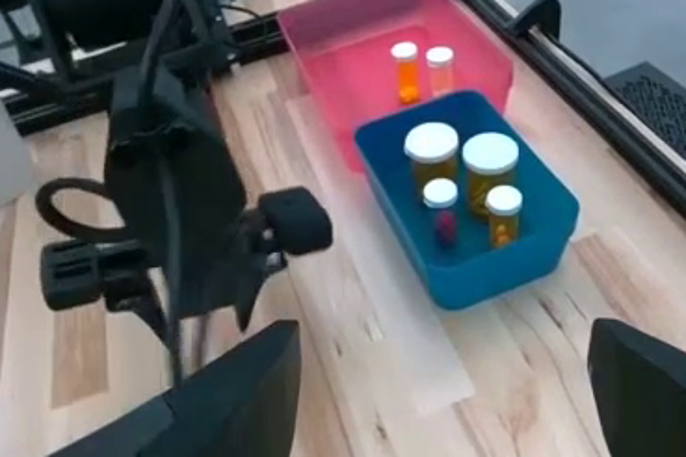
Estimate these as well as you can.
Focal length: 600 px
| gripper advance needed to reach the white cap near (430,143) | 43.3 centimetres |
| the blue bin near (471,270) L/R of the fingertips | right |
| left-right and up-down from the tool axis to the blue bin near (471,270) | right 5.8 centimetres, down 12.8 centimetres |
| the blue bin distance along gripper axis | 31.5 centimetres |
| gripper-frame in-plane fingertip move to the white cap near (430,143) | right 3.5 centimetres, down 5.8 centimetres |
